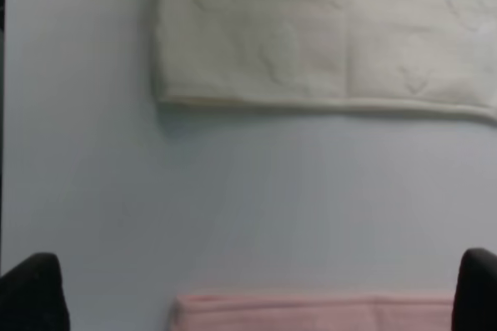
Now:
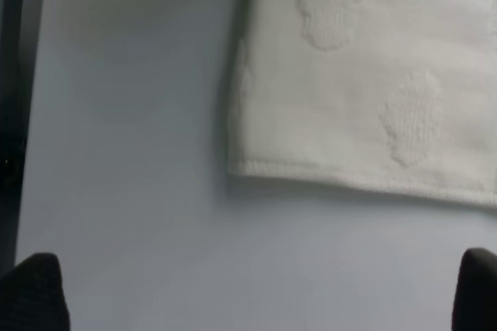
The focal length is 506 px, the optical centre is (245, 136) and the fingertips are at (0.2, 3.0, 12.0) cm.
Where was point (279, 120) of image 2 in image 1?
[188, 59]
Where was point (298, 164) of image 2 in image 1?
[206, 87]
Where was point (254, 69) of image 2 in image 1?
[164, 26]
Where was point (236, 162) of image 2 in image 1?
[162, 90]
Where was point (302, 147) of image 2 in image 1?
[207, 77]
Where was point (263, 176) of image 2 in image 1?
[182, 97]
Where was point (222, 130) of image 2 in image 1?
[150, 78]
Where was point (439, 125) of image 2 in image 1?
[300, 55]
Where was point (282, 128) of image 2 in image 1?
[190, 64]
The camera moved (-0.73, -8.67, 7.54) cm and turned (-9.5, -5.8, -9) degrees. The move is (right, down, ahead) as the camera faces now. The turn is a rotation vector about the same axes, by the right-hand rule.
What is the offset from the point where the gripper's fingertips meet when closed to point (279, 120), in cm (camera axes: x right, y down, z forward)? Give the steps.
In image 1: (188, 59)
Lens distortion: small
Corrected for the turn = (188, 59) rotated by (9.5, 5.8, 9) degrees = (258, -33)
Parallax in y = -33 − 120 = -153 px
Pixels from centre = -33 − 136 = -169 px
Depth = (focal length × move down − pixels from centre × move ahead) ÷ parallax = (506 × (-8.67) − (-169) × 7.54) ÷ (-153) = (-4387.02 − (-1274.26)) ÷ (-153) = -3112.76 ÷ (-153) = 20.3 cm
Right of the camera = (x − centre x) × depth ÷ focal length = (279 − 245) × 20.3 ÷ 506 = 1.4 cm
Down from the camera = (y − centre y) × depth ÷ focal length = (120 − 136) × 20.3 ÷ 506 = -0.6 cm
From the fingertips = (right, down, depth) − fingertips = (1.4, -0.6, 20.3) − (0.2, 3.0, 12.0) = (1.2, -3.6, 8.3) cm
Between the fingers? no
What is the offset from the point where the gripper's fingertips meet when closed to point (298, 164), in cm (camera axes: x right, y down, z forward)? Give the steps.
In image 1: (206, 87)
Lens distortion: small
Corrected for the turn = (206, 87) rotated by (9.5, 5.8, 9) degrees = (272, -1)
Parallax in y = -1 − 164 = -165 px
Pixels from centre = -1 − 136 = -137 px
Depth = (focal length × move down − pixels from centre × move ahead) ÷ parallax = (506 × (-8.67) − (-137) × 7.54) ÷ (-165) = (-4387.02 − (-1032.98)) ÷ (-165) = -3354.04 ÷ (-165) = 20.3 cm
Right of the camera = (x − centre x) × depth ÷ focal length = (298 − 245) × 20.3 ÷ 506 = 2.1 cm
Down from the camera = (y − centre y) × depth ÷ focal length = (164 − 136) × 20.3 ÷ 506 = 1.1 cm
From the fingertips = (right, down, depth) − fingertips = (2.1, 1.1, 20.3) − (0.2, 3.0, 12.0) = (1.9, -1.9, 8.3) cm
Between the fingers? no
